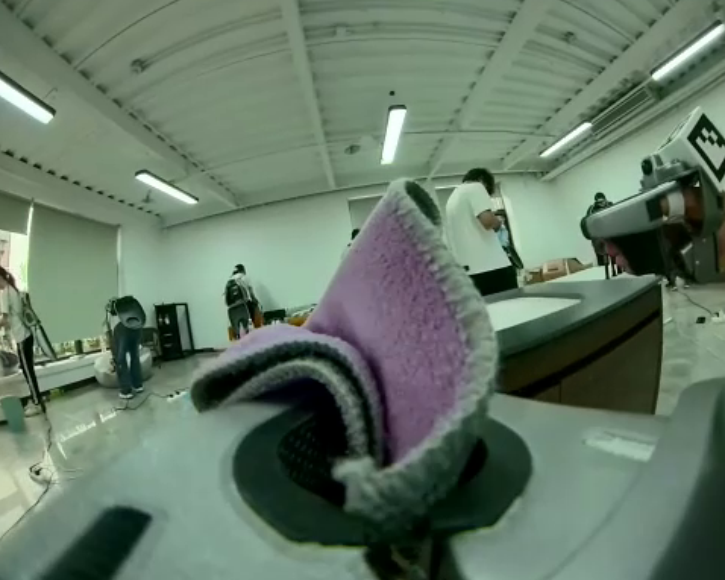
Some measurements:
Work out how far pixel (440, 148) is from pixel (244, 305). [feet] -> 13 feet
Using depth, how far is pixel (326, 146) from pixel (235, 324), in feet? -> 9 feet
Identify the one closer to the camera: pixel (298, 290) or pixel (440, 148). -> pixel (440, 148)
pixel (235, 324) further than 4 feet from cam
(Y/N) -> Y
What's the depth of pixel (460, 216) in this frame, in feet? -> 5 feet
